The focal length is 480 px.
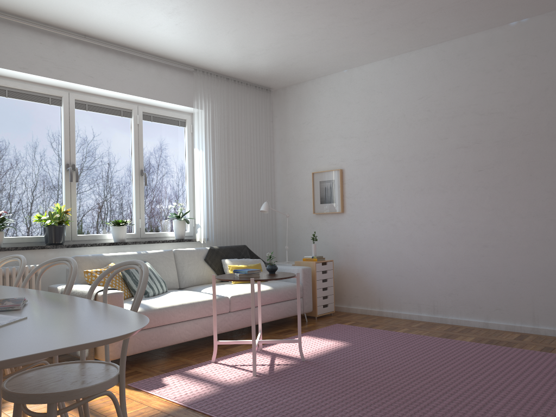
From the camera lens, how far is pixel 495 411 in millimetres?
2609

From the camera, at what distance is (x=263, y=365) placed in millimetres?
3600

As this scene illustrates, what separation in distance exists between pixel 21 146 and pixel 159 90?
153cm

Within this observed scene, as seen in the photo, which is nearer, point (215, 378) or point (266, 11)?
point (215, 378)

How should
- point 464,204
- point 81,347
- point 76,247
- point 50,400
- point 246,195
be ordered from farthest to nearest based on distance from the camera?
point 246,195, point 464,204, point 76,247, point 50,400, point 81,347

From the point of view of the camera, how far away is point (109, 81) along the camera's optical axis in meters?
4.80

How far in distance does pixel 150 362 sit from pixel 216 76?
11.3ft

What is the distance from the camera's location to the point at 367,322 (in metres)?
5.12

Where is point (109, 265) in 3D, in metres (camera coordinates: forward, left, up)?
(4.28, 1.49, -0.43)

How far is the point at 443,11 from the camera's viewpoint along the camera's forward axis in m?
4.25

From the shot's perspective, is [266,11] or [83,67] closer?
[266,11]

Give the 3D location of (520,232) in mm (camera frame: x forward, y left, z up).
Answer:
(4490, -2266, -142)

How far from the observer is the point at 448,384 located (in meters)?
3.07

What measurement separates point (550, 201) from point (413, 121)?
160 centimetres

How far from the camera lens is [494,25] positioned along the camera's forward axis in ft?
15.0

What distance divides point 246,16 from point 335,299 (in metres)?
3.38

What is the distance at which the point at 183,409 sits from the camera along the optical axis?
9.18ft

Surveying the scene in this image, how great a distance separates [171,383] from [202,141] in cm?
305

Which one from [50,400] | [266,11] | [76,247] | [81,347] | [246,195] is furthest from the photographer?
[246,195]

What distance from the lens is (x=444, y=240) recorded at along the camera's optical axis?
4.98 m

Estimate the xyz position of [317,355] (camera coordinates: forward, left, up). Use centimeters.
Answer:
(382, -32, -110)

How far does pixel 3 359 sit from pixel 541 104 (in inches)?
184
